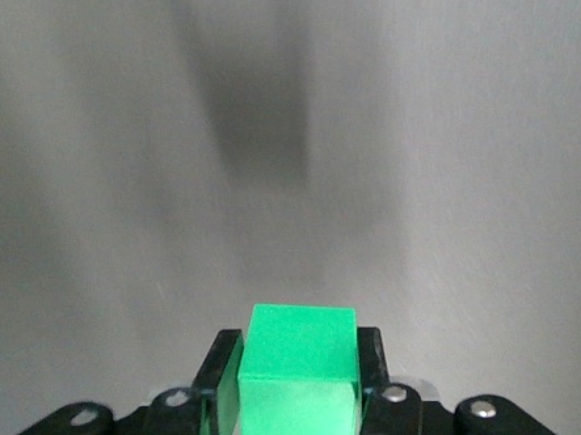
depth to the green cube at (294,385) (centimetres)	14.2
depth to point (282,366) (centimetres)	14.5
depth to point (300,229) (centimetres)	24.2
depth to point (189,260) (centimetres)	25.7
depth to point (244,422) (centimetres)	15.0
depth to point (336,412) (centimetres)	14.3
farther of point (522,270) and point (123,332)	point (123,332)
